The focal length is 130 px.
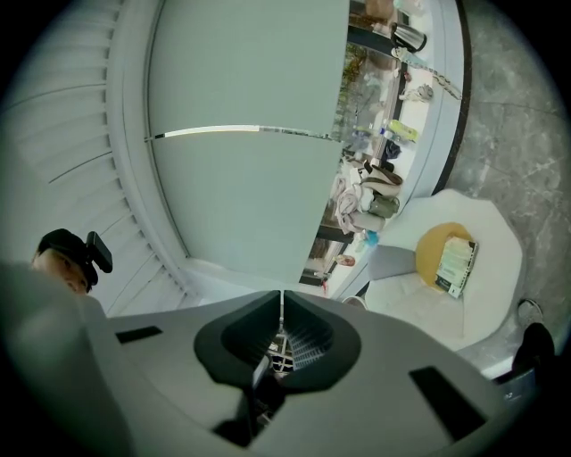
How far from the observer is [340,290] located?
4.532ft

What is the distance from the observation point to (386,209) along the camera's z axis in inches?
25.96

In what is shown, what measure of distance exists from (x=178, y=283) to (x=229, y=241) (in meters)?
1.629

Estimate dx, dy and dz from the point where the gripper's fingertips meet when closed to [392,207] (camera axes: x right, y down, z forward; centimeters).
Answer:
(64.3, -16.2, 55.5)

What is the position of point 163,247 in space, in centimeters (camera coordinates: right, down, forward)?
(-166.5, 30.1, 149.7)

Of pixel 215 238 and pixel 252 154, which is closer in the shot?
pixel 252 154

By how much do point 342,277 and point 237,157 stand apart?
148.2 cm

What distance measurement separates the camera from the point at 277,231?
1.278 m

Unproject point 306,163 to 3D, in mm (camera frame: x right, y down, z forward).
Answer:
(158, -432, 877)

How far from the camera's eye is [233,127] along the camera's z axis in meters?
0.797

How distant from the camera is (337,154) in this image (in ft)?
2.625

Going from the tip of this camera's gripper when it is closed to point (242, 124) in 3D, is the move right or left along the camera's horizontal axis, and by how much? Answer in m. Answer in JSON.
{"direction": "left", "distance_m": 0.279}

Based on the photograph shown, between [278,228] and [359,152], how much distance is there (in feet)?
3.474

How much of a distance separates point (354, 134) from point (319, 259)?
165.4 cm

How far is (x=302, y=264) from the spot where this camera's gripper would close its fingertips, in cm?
148.0

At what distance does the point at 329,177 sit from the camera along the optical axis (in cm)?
89.8

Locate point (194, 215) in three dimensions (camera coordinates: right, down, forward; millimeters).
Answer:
(-1007, -119, 1352)

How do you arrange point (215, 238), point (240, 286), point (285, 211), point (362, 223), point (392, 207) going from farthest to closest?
point (240, 286) > point (215, 238) > point (285, 211) > point (362, 223) > point (392, 207)

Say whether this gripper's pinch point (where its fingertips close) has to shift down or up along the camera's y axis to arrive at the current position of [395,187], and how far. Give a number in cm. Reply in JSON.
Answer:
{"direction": "up", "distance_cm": 28.3}

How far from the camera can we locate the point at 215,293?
2099mm

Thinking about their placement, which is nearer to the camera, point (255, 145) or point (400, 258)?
point (400, 258)

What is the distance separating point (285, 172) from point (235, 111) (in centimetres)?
56.5

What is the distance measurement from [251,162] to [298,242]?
837 millimetres

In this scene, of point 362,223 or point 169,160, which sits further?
point 169,160

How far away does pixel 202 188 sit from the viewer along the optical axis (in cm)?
113.3

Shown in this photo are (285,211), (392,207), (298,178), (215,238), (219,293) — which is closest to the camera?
(392,207)

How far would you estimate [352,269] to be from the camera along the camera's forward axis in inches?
44.60
